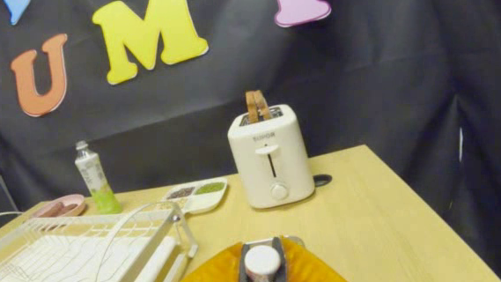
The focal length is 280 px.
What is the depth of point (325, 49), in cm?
69.5
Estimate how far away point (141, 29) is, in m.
0.69
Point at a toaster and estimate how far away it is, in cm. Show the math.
Pixel: (268, 148)
Edge pixels: (237, 166), (304, 147)
Apparent span = sqrt((304 - 237)**2 + (166 - 147)**2) = 70 px
True span ~ 11.4 cm
Distance from the camera = focal length * true span / apparent span = 280 * 11.4 / 70 = 45.6 cm
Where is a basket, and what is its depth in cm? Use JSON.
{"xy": [73, 264], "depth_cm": 33.6}
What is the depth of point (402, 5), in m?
0.65
